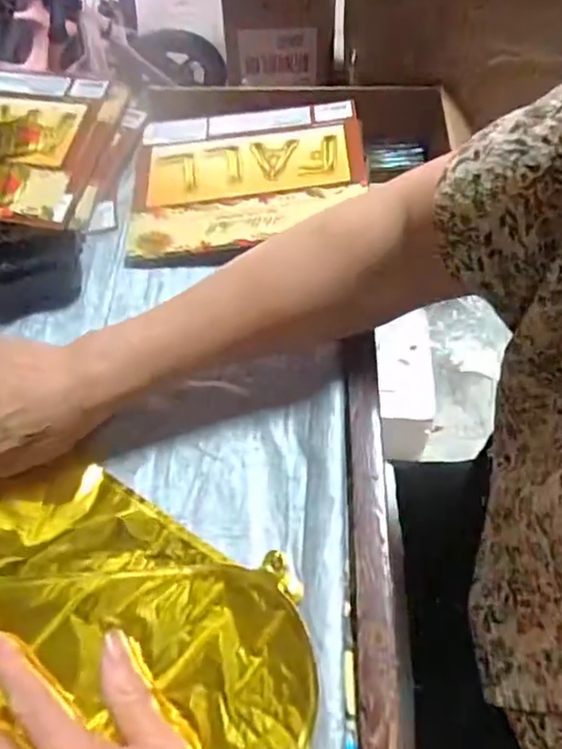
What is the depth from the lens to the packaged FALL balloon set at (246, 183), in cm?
52.9
